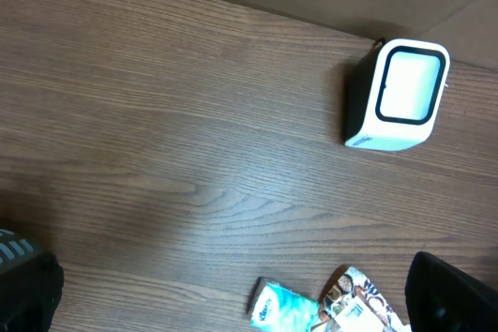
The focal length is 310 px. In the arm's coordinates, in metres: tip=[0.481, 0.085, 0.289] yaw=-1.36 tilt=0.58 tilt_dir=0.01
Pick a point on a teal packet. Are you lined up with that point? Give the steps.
Teal packet: pixel (283, 312)
Going straight down, the gripper lands at: (185, 215)
Error right in the image ~ 0.117 m
Error up in the image ~ -0.113 m
Image right, in the arm's axes = (cos(yaw), sin(yaw)) = (cos(-1.36), sin(-1.36)) = (0.209, -0.978)
Image up, in the arm's axes = (-sin(yaw), cos(yaw)) = (0.978, 0.209)
Move = error right * image right + error up * image up = 0.117 * (0.209, -0.978) + (-0.113) * (0.978, 0.209) = (-0.086, -0.138) m
Goal = tip + move = (0.481, 0.085) + (-0.086, -0.138) = (0.395, -0.053) m
Length of the move = sqrt((-0.086)**2 + (-0.138)**2) = 0.163 m
Lined up (within 0.02 m)? 0.163 >= 0.02, so no
